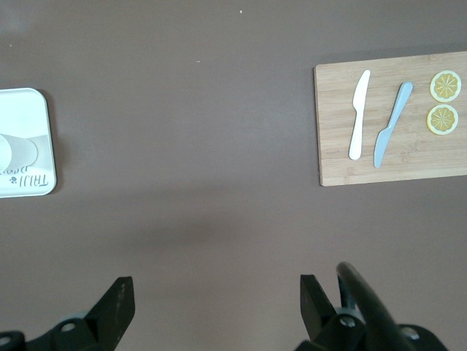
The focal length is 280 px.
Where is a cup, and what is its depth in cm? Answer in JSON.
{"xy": [11, 153], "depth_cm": 52.5}
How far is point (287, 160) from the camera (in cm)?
58.0
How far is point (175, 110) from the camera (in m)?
0.576
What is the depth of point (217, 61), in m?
0.563
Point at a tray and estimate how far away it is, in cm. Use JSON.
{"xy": [33, 124], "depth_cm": 58.1}
